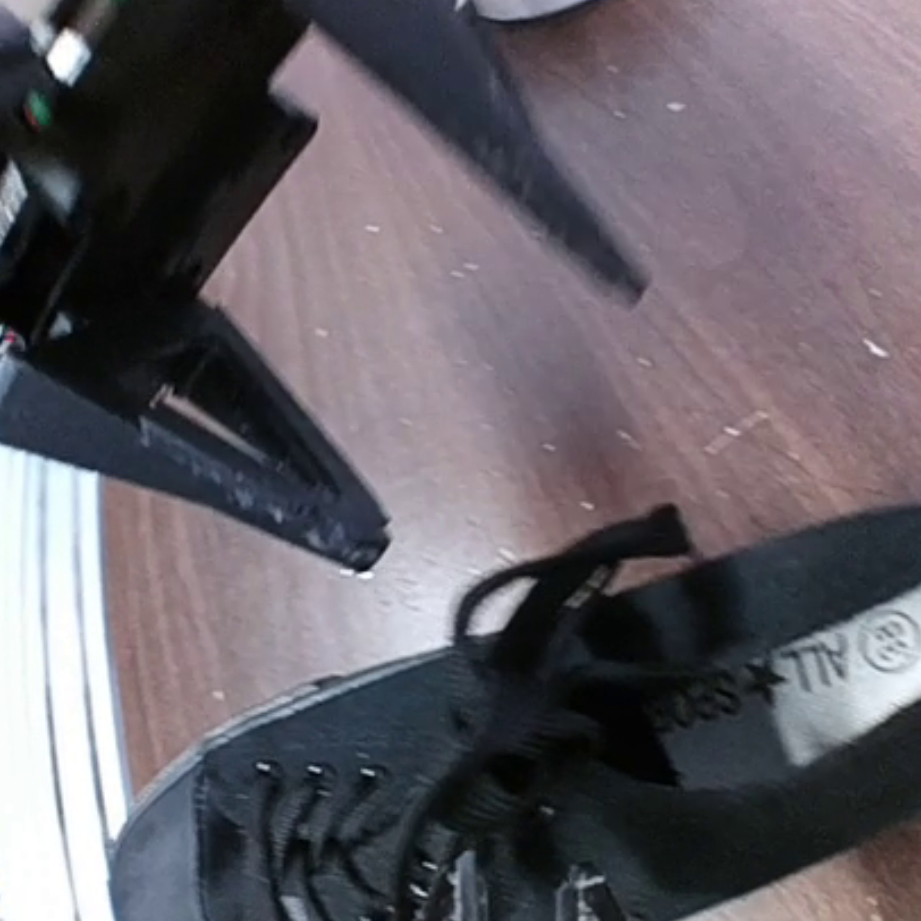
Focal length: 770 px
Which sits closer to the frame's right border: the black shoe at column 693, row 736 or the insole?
The insole

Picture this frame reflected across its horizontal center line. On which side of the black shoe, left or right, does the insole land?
Right

